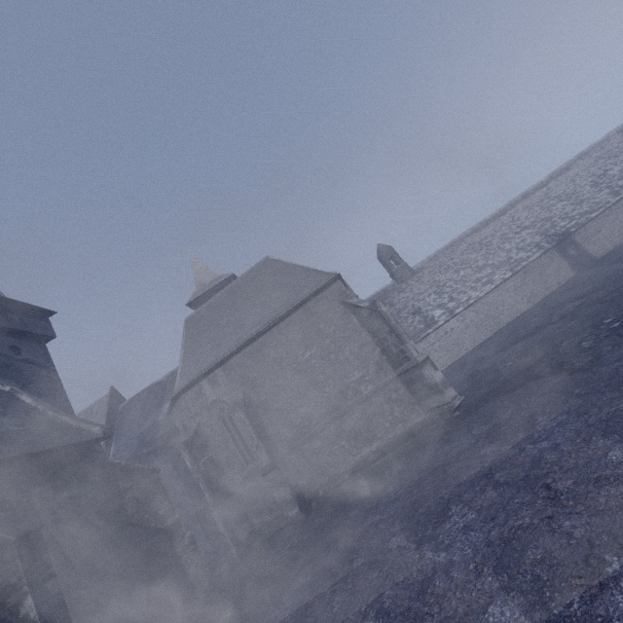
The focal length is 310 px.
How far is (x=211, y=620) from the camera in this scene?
31.0 ft

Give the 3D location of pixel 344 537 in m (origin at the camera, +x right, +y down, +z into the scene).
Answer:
(0.93, 6.43, 8.84)

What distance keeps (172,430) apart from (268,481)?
404 inches

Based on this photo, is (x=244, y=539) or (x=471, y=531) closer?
(x=471, y=531)

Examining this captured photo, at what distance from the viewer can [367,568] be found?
22.2 feet

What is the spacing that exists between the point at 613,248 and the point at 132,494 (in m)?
35.1

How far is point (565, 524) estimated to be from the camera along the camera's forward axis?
4.64 meters

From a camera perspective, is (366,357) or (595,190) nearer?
(366,357)

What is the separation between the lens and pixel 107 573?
9.23 metres

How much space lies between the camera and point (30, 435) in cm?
991

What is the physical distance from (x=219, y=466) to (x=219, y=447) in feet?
2.76

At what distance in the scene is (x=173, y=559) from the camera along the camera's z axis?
10.7 metres

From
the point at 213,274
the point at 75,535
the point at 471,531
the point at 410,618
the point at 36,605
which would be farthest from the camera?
the point at 213,274

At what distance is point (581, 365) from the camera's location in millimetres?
9180

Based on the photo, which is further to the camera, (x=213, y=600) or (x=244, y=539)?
(x=244, y=539)

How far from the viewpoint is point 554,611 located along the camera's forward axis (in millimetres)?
3654

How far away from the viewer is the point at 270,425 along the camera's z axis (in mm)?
14508

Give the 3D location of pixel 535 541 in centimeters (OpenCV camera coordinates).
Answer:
(337, 346, 468)

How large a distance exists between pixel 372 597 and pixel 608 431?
17.8ft

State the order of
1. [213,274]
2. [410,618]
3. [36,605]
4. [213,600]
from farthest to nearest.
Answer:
[213,274] > [213,600] > [36,605] > [410,618]

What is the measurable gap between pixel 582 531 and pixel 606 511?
463 mm

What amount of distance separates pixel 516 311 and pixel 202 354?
23.5 m

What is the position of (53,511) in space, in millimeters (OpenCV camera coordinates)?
(-7409, 5735, 8930)
